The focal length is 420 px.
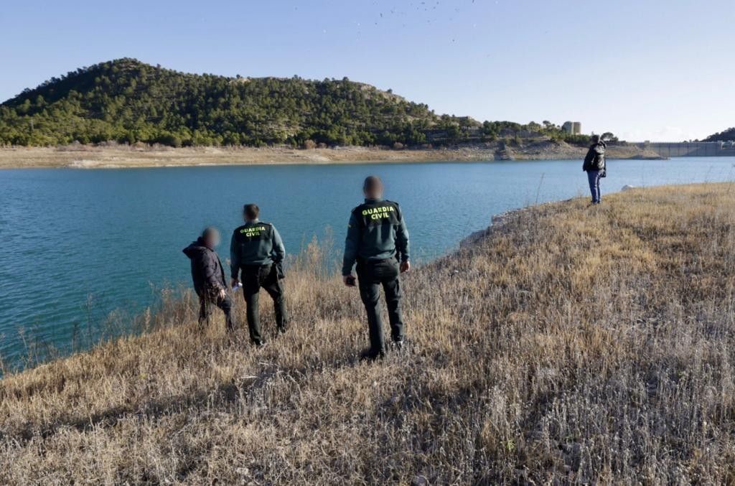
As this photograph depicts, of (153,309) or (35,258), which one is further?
(35,258)

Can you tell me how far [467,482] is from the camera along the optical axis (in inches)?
106

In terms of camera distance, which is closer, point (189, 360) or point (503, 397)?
point (503, 397)

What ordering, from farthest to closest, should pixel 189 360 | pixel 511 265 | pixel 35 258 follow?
pixel 35 258
pixel 511 265
pixel 189 360

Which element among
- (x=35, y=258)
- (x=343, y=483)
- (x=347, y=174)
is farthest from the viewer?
(x=347, y=174)

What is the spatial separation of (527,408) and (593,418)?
485 mm

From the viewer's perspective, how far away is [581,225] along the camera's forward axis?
1056cm

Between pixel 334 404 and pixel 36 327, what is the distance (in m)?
8.78

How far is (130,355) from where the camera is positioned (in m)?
5.73

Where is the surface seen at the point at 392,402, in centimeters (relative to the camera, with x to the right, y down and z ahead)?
(22, 141, 374)

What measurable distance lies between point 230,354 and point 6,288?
10.6 m

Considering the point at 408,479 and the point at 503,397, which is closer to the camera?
the point at 408,479

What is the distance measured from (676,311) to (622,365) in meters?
1.97

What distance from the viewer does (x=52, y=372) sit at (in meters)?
5.63

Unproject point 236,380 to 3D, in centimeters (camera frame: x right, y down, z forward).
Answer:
(-133, 139, 431)

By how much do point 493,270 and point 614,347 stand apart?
153 inches

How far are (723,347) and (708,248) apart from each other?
5.04 m

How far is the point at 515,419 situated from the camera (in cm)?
323

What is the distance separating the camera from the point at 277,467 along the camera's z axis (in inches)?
118

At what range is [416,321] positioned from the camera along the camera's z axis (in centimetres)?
561

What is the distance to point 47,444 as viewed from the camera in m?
3.42

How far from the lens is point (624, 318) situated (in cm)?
520

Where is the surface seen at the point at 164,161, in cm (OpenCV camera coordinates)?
(-3525, -1410, 7369)
